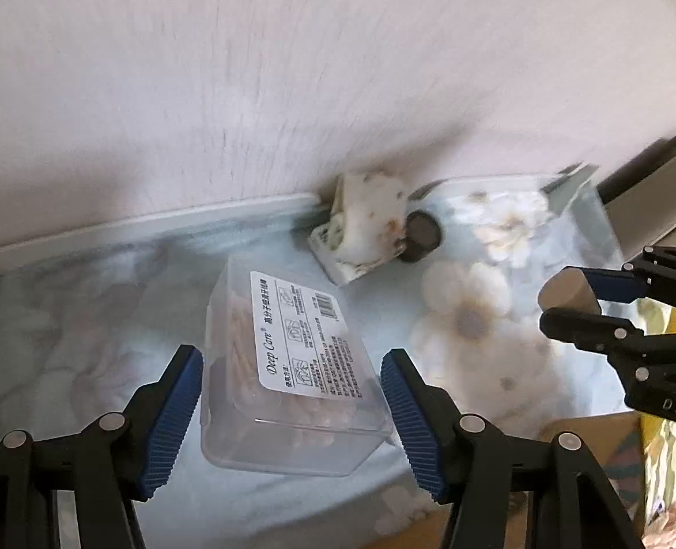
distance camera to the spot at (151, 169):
15.9 cm
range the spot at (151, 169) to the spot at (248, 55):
7.9 cm
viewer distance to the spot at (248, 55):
12.3 cm
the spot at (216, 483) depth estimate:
19.4 cm
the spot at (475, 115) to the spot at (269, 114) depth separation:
5.2 cm
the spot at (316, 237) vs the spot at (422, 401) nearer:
The spot at (422, 401)
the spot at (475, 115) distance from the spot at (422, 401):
19.9 cm
